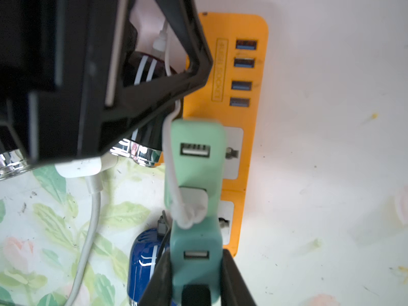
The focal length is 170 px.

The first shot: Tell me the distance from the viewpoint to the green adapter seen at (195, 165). ~8 cm
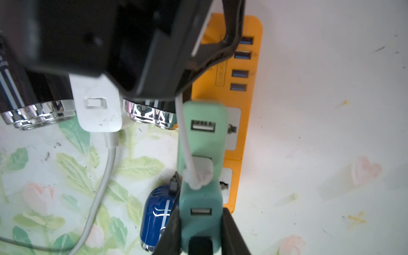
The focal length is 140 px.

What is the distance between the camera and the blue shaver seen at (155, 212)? ~15 cm
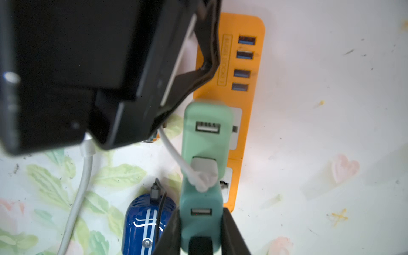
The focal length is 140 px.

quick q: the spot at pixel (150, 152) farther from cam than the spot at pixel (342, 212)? no
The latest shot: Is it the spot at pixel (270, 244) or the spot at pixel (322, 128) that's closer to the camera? the spot at pixel (322, 128)
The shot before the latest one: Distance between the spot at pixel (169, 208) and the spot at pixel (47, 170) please ~15 cm
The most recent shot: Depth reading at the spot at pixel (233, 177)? ~13 cm
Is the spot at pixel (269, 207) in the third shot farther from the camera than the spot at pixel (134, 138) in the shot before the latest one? yes
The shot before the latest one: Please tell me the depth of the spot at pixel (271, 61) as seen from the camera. ~14 cm
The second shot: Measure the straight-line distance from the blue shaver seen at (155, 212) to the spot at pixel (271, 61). ~19 cm
